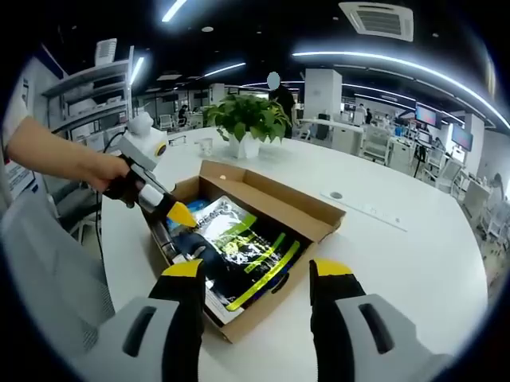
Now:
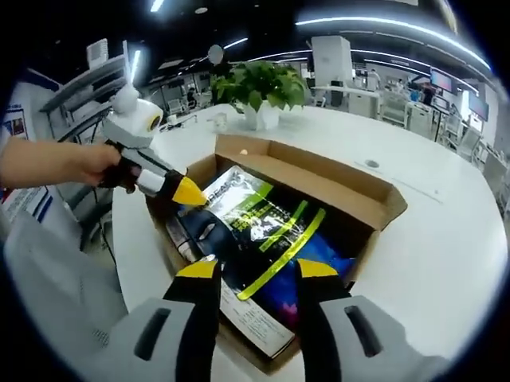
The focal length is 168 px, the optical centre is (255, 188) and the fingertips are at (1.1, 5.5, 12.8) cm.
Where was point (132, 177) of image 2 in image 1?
[135, 189]
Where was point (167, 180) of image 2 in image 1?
[165, 198]
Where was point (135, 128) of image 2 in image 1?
[145, 149]
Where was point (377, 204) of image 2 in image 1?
[327, 226]
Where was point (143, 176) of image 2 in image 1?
[145, 189]
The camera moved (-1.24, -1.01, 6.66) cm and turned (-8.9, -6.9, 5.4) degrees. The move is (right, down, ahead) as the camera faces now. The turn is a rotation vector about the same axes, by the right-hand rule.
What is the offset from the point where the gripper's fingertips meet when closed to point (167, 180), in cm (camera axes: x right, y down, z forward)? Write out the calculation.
Same point in image 1: (165, 198)
Lens distortion: too large to triangulate
Depth ≈ 18.3 cm
Right of the camera ≈ -10.6 cm
Down from the camera ≈ -1.0 cm
Offset = (right, down, depth) - fingertips = (-10.6, -1.0, 18.3) - (1.1, 5.5, 12.8) = (-11.7, -6.5, 5.5) cm
Would closing now pinch that exact spot? no
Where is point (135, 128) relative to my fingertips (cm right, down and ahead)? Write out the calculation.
Same point in image 1: (145, 149)
Lens distortion: too large to triangulate
Depth ≈ 15.6 cm
Right of the camera ≈ -14.6 cm
Down from the camera ≈ -7.3 cm
Offset = (right, down, depth) - fingertips = (-14.6, -7.3, 15.6) - (1.1, 5.5, 12.8) = (-15.7, -12.8, 2.8) cm
Would closing now pinch that exact spot? no
